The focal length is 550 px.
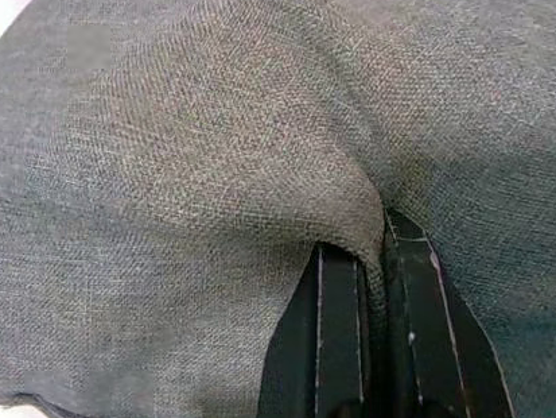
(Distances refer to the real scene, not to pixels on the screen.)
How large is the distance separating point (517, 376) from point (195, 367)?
0.062 metres

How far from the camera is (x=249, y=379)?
0.112m

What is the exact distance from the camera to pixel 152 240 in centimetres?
9.3

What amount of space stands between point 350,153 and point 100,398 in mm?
75

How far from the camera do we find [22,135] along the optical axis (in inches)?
4.24

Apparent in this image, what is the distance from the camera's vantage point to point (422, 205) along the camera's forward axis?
0.103 metres

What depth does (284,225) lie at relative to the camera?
87 mm

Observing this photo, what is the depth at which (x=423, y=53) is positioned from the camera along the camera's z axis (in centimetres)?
9.9

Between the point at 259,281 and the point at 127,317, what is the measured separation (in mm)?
28

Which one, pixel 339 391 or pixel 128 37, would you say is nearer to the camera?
pixel 339 391

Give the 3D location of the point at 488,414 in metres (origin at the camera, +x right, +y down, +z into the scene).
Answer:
(0.025, 0.025, 0.065)

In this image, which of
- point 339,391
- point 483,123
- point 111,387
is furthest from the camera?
point 111,387

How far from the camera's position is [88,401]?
122 millimetres

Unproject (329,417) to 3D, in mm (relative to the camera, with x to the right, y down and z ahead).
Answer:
(6, 25, 66)

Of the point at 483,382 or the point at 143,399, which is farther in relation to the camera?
the point at 143,399

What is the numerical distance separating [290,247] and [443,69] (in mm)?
44

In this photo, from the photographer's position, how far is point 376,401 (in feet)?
0.267

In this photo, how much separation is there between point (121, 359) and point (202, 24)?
2.64 inches

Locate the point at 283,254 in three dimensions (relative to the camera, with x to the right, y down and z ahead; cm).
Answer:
(0.1, 0.7, 9.3)

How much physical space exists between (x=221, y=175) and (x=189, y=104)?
1.4 cm

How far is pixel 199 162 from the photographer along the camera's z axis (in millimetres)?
88

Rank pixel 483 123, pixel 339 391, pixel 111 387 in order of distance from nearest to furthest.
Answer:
pixel 339 391
pixel 483 123
pixel 111 387

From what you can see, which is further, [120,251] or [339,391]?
[120,251]
